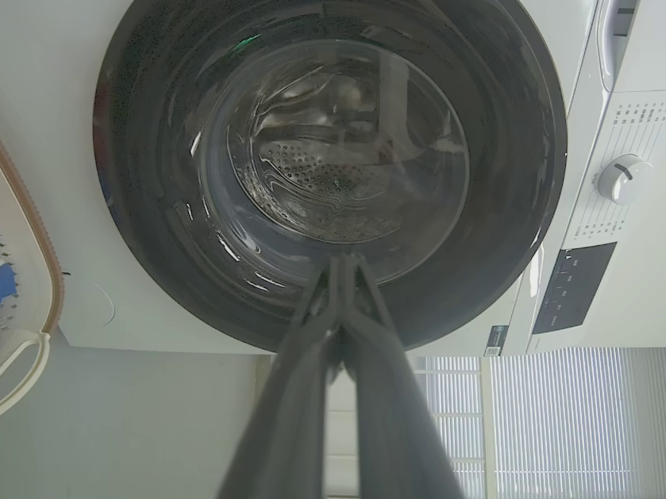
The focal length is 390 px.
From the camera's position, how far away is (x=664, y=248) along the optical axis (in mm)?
504

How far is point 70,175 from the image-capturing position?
0.477m

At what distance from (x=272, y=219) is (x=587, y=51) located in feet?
1.348

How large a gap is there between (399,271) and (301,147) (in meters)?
0.200

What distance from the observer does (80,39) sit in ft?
1.274

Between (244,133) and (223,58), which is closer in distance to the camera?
(223,58)

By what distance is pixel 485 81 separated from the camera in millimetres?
358

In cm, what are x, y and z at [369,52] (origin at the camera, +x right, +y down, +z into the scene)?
(3.6, -19.8, 38.4)

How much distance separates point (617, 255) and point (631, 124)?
19.1 cm

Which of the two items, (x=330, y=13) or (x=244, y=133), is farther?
(x=244, y=133)

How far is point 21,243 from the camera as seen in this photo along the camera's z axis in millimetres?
459

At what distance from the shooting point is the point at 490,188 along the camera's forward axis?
416 mm

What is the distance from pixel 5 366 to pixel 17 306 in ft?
0.249

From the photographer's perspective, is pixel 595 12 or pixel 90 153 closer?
pixel 595 12

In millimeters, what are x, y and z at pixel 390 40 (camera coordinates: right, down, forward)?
(55, -202, 365)

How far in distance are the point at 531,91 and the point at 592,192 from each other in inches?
7.10

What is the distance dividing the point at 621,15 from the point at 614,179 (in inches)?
6.83

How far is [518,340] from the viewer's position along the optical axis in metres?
0.584

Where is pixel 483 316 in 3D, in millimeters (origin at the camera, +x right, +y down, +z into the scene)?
(217, 97, 553)

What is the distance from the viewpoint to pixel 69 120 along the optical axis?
0.438 m

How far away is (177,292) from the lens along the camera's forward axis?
0.497 metres
